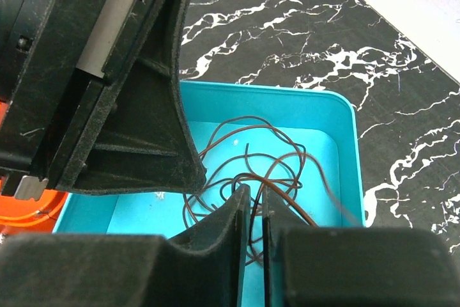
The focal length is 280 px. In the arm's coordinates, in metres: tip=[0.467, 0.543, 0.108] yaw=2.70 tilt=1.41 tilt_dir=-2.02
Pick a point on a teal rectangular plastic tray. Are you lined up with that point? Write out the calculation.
Teal rectangular plastic tray: at (311, 114)
Where the gripper would land, going straight down: (257, 230)
Error right in the image ≈ 0.046 m
Error up in the image ≈ 0.092 m
Image right, in the arm's axes = (cos(yaw), sin(yaw)) = (cos(2.70), sin(2.70)) = (-0.904, 0.427)
Image up, in the arm's axes = (-sin(yaw), cos(yaw)) = (-0.427, -0.904)
Move = error right · image right + error up · image up = 0.046 · (-0.904, 0.427) + 0.092 · (-0.427, -0.904) = (-0.081, -0.064) m
Goal = tip + move = (0.467, 0.543) + (-0.081, -0.064) = (0.386, 0.479) m
Length of the move = √((-0.081)² + (-0.064)²) = 0.103 m
Lined up (within 0.02 m)? 0.103 ≥ 0.02, so no
